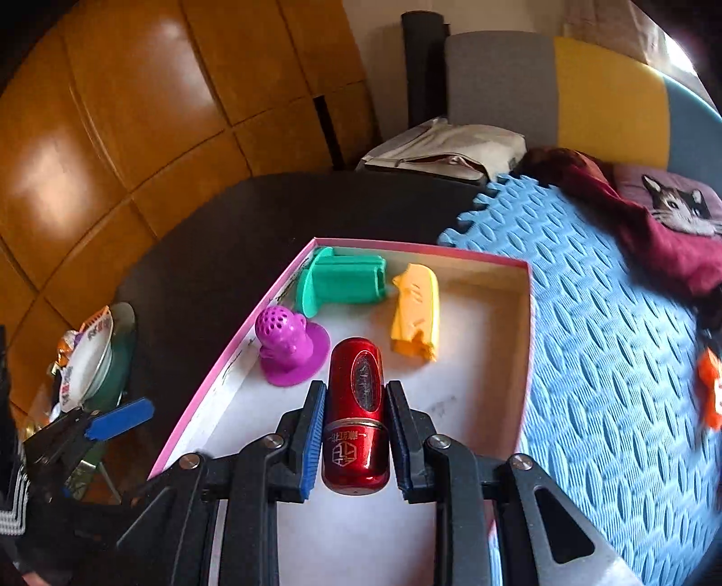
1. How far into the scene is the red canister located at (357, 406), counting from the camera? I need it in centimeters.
10.3 centimeters
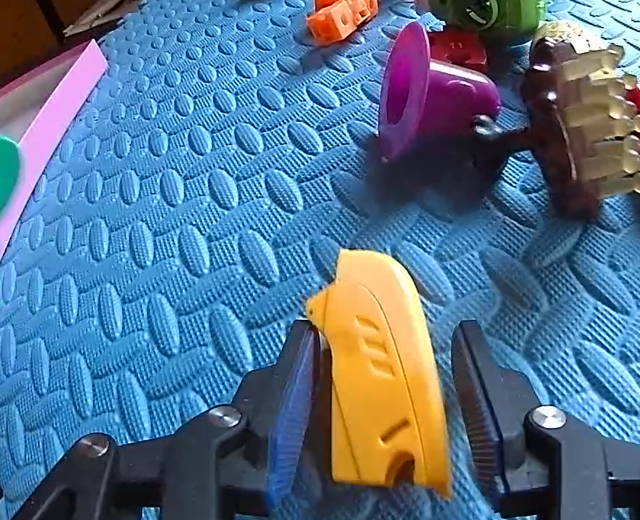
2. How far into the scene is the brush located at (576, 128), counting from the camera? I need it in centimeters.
11.1 centimeters
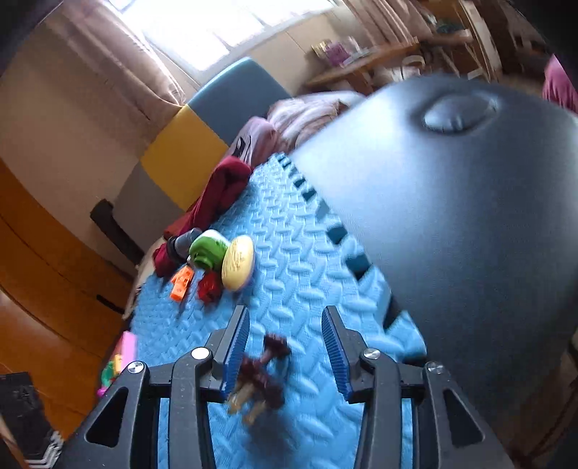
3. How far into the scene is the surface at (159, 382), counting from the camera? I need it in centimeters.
6.1 centimeters
